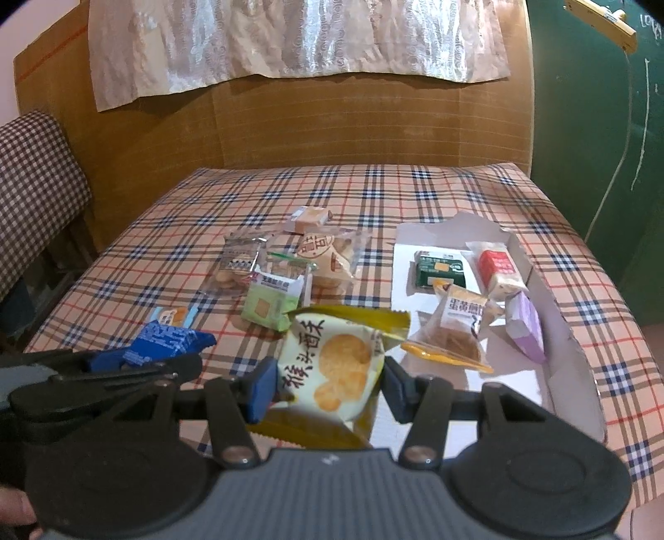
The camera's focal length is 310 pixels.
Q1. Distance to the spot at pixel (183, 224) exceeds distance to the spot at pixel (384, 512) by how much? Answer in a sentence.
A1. The distance from the camera to the spot at pixel (183, 224) exceeds that to the spot at pixel (384, 512) by 48.3 centimeters.

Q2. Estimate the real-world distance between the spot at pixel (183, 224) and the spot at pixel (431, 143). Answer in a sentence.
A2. Measured in 3D, the distance from the spot at pixel (183, 224) to the spot at pixel (431, 143) is 72.3 centimeters.

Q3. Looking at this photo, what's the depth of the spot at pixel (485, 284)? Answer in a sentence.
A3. The depth of the spot at pixel (485, 284) is 34.1 centimeters.

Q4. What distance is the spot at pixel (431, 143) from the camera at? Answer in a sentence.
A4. Along the camera's viewing axis, the spot at pixel (431, 143) is 82.2 centimeters out.

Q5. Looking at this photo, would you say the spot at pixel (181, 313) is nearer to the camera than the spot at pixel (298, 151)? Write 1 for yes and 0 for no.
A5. 1

